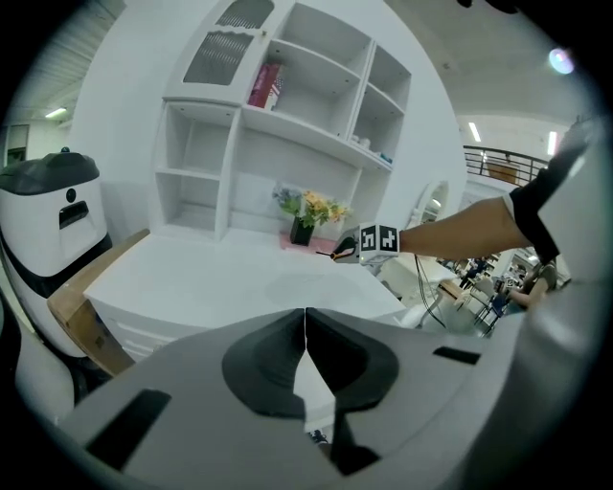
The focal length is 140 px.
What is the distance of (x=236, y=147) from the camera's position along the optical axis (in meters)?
0.490

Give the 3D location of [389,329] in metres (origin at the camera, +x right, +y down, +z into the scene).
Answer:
(0.045, 0.048, 0.065)

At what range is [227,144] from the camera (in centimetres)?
40.2

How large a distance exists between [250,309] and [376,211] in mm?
711

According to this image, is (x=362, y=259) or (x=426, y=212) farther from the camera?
(x=426, y=212)

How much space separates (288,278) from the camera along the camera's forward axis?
481mm

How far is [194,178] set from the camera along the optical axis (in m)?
0.579

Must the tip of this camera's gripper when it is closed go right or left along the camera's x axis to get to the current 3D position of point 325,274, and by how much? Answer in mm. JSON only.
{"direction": "right", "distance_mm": 70}

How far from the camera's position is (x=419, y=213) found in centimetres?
111.2

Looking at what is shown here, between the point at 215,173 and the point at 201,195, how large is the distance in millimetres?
148

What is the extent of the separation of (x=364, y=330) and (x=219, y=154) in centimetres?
82.2

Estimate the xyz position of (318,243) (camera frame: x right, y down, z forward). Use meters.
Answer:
(0.074, 0.015, 0.830)

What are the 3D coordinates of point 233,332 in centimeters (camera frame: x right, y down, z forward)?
(-3.9, 5.0, 6.6)

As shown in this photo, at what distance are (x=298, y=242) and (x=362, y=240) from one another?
1.412ft

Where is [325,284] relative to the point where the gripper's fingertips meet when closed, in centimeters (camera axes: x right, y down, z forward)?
(6.2, 10.3, 39.2)

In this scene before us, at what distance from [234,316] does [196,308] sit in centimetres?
8.8

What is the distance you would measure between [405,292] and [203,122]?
5.381 ft

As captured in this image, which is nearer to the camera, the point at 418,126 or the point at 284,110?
the point at 284,110

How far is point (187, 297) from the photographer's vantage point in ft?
0.902

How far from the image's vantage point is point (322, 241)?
88.4cm

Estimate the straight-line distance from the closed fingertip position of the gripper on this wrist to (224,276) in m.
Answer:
0.376

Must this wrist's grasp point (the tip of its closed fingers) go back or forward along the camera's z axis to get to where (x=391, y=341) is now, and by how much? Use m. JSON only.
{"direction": "back", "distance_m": 0.055}

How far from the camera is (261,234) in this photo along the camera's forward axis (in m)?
0.750

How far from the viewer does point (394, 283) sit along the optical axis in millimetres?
1068

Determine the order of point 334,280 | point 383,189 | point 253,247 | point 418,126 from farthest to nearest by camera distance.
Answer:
1. point 418,126
2. point 383,189
3. point 253,247
4. point 334,280

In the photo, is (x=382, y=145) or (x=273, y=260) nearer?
(x=273, y=260)

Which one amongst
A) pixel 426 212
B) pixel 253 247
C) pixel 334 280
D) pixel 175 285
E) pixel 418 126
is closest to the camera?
pixel 175 285
